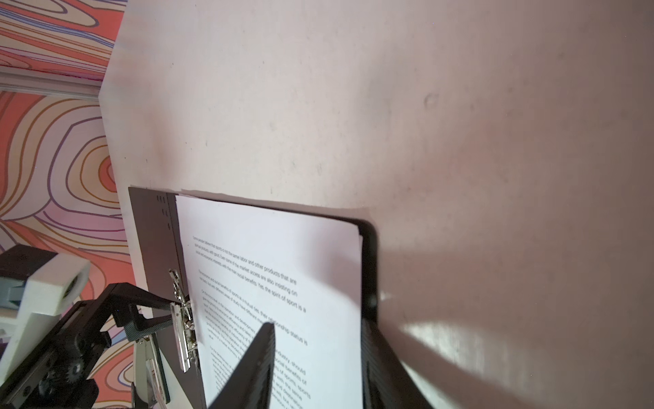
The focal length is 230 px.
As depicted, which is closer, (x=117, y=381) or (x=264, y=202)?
(x=264, y=202)

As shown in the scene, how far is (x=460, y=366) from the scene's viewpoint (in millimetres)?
75

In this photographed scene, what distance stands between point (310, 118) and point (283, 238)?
2.43 inches

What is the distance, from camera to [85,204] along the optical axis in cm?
55.2

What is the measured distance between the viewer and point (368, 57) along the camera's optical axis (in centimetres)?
8.0

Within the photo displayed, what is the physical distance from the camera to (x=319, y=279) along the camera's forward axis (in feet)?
0.372

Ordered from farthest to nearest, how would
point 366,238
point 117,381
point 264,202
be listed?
point 117,381, point 264,202, point 366,238

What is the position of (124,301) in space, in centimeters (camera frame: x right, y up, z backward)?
(-20.6, -9.8, -24.9)

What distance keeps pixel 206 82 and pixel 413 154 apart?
0.501ft

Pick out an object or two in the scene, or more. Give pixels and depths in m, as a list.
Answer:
- files (283,254): 0.130 m

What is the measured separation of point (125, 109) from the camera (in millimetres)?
349

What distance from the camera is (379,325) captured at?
0.310 feet

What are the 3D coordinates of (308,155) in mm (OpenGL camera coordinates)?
(-3, 21, -106)

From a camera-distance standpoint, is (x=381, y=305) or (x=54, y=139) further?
(x=54, y=139)

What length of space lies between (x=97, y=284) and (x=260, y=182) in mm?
700

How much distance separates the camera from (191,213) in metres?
0.217

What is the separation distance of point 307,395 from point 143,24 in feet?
1.126

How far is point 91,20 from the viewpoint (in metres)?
0.343
